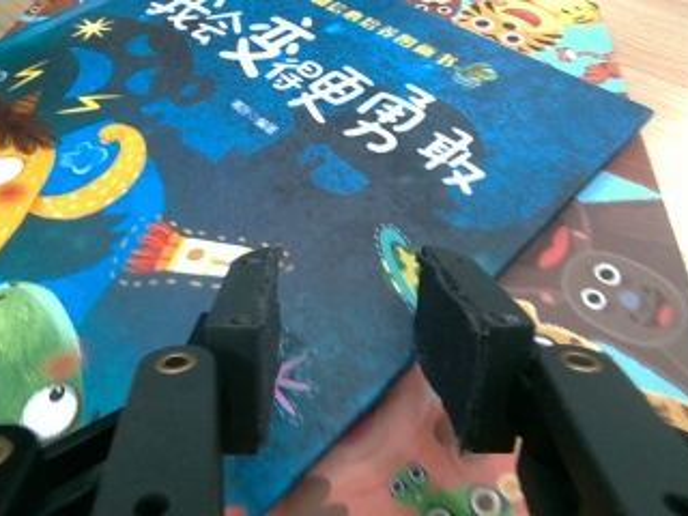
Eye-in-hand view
- Is the point at (443, 327) or is the point at (566, 235) the farther one from the camera?
- It's the point at (566, 235).
- In this picture, how far from the camera is the point at (514, 185)?
- Roughly 13.9 centimetres.
- Less than 8 centimetres from the camera: is that where the point at (110, 110) is? Return a boolean.
- false
- how far apart the point at (302, 302) and the point at (110, 110)
- Around 10.6 centimetres, point to point.
- what is distance of the point at (302, 302) to the camera
- Roughly 11.8 centimetres.
- What's nearer the camera in this picture, the point at (654, 289) or the point at (525, 398)?
- The point at (525, 398) is nearer.
- Give the 3D distance separating the point at (566, 235) and the point at (654, 289).
- I'd say 2.5 centimetres.
